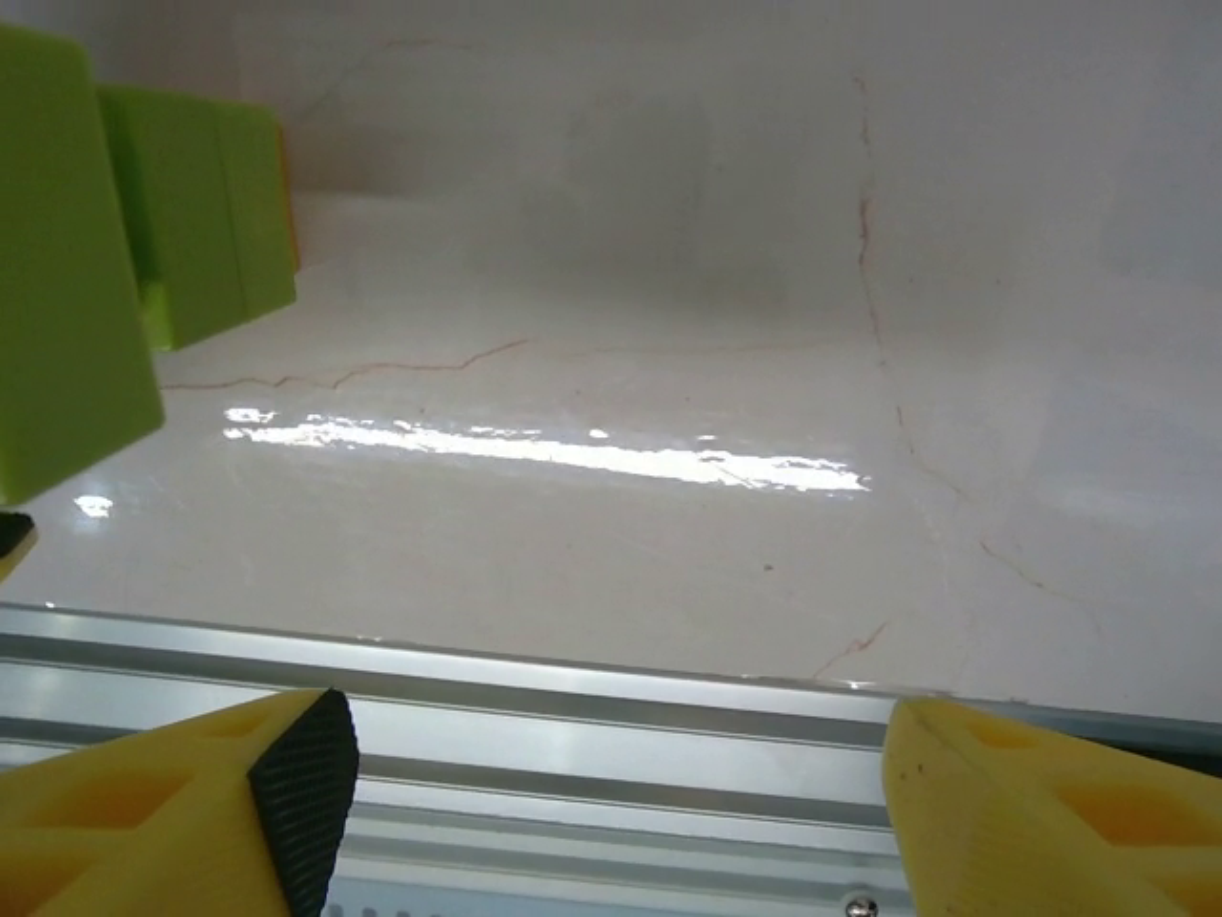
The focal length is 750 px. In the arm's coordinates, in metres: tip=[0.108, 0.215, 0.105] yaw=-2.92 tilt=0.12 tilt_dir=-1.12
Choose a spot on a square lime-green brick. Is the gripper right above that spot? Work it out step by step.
Square lime-green brick: at (79, 386)
Spot straight below the gripper: (627, 461)
Gap right in the picture ≈ -0.071 m
Gap up in the picture ≈ 0.039 m
Picture right, in the arm's axes = (cos(yaw), sin(yaw)) = (cos(-2.92), sin(-2.92)) = (-0.976, -0.220)
Picture up, in the arm's axes = (-sin(yaw), cos(yaw)) = (0.220, -0.976)
Move = gap right × picture right + gap up × picture up = -0.071 × (-0.976, -0.220) + 0.039 × (0.220, -0.976) = (0.078, -0.022) m
Target = tip + move = (0.108, 0.215) + (0.078, -0.022) = (0.186, 0.193) m
Distance to move = √(0.078² + (-0.022)²) = 0.081 m
Lined up (within 0.02 m)? 0.081 ≥ 0.02, so no
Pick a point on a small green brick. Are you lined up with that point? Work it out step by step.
Small green brick: at (249, 132)
Spot straight below the gripper: (627, 461)
Gap right in the picture ≈ -0.073 m
Gap up in the picture ≈ 0.073 m
Picture right, in the arm's axes = (cos(yaw), sin(yaw)) = (cos(-2.92), sin(-2.92)) = (-0.976, -0.220)
Picture up, in the arm's axes = (-sin(yaw), cos(yaw)) = (0.220, -0.976)
Move = gap right × picture right + gap up × picture up = -0.073 × (-0.976, -0.220) + 0.073 × (0.220, -0.976) = (0.087, -0.055) m
Target = tip + move = (0.108, 0.215) + (0.087, -0.055) = (0.195, 0.160) m
Distance to move = √(0.087² + (-0.055)²) = 0.103 m
Lined up (within 0.02 m)? 0.103 ≥ 0.02, so no
